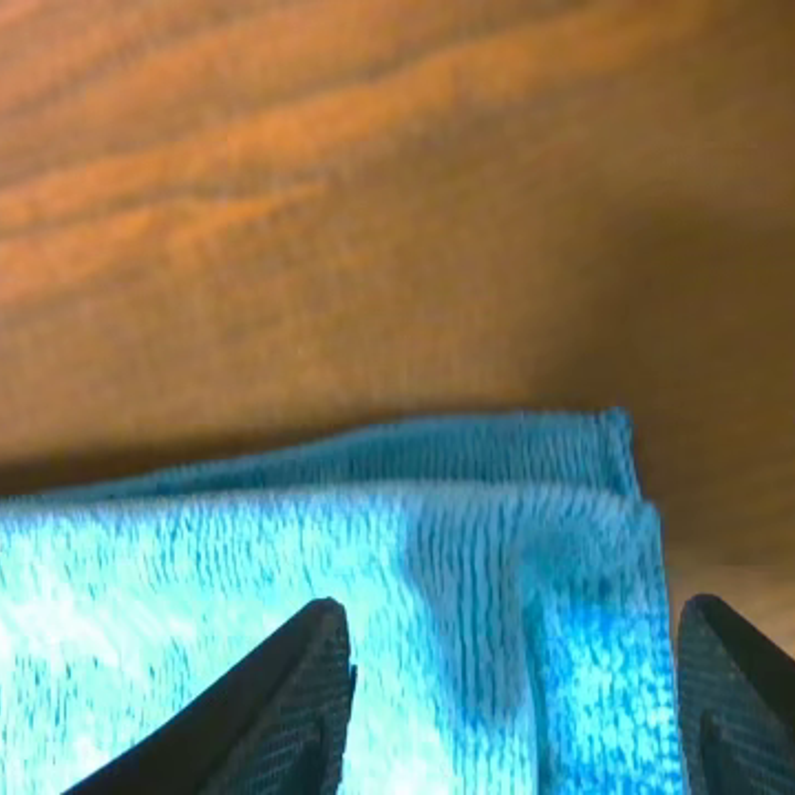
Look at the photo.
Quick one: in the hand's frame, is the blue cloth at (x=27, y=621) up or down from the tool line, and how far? down by 3.0 cm
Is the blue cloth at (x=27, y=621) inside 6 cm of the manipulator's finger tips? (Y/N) N
